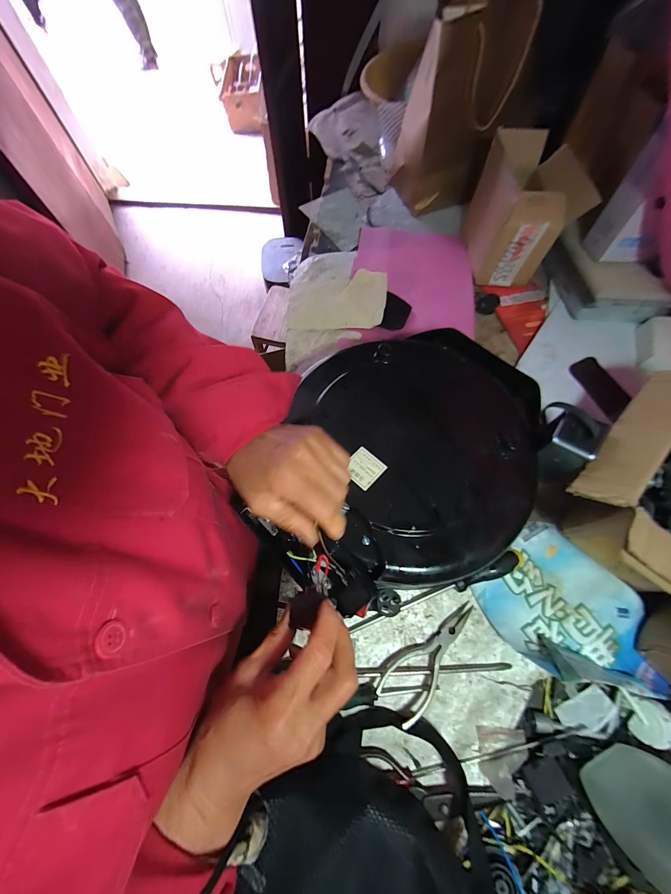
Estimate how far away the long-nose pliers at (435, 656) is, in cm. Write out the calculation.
Opposite edges: (461, 605), (404, 731)
True size parallel to the image plane ≈ 16.4 cm
Size in pixels = √((461 - 404)² + (731 - 605)²) = 138 px
Focal length ≈ 310 px
Distance from the camera = focal length · true size / size in pixels = 310 · 16.4 / 138 = 36.8 cm
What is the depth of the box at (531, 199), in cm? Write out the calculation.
Opposite edges: (522, 129), (522, 286)
True size parallel to the image plane ≈ 28.6 cm
Size in pixels = 286 - 129 = 157 px
Distance from the camera = focal length · true size / size in pixels = 310 · 28.6 / 157 = 56.5 cm
